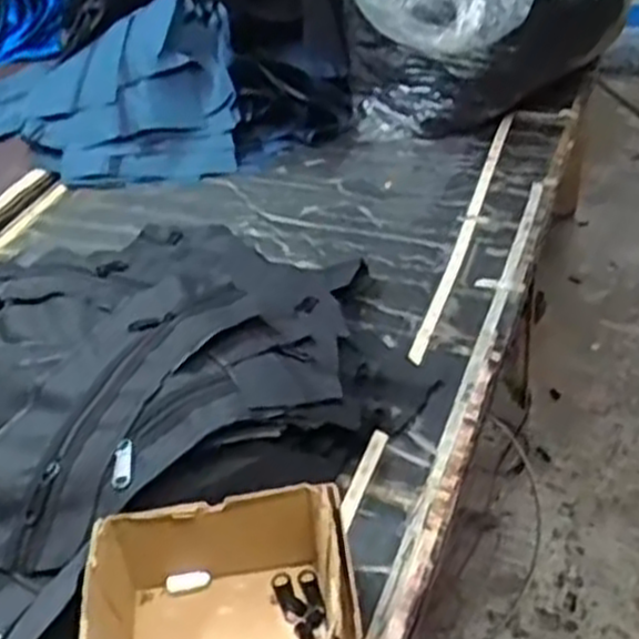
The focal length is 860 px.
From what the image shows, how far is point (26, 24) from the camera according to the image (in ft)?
4.35

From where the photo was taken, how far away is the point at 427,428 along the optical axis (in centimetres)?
72.7

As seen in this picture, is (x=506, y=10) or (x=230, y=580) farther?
(x=506, y=10)

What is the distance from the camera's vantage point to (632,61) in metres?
2.56

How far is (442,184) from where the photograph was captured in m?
1.02

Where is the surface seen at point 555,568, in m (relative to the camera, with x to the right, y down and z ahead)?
(0.390, 0.410, 1.435)

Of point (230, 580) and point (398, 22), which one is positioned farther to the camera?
point (398, 22)

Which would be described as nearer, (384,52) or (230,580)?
(230,580)

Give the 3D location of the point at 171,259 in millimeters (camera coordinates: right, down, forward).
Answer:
(-144, -59, 846)

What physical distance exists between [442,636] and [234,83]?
2.902 ft

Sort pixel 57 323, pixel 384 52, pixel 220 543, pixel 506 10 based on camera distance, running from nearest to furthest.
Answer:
pixel 220 543
pixel 57 323
pixel 506 10
pixel 384 52

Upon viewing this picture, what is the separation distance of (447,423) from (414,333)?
0.12 metres

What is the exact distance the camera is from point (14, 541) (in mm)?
649

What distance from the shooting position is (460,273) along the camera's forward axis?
2.856ft

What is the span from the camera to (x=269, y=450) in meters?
0.67

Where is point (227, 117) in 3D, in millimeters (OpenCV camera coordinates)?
(-115, -256, 1083)

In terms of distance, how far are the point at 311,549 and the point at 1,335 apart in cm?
34.4

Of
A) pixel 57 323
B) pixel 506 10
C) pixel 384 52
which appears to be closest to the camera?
pixel 57 323

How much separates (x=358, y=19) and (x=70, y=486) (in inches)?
27.40

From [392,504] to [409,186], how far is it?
1.493ft

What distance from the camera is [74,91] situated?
3.666 feet

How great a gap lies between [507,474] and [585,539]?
0.20 meters

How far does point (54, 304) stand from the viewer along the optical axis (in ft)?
2.52
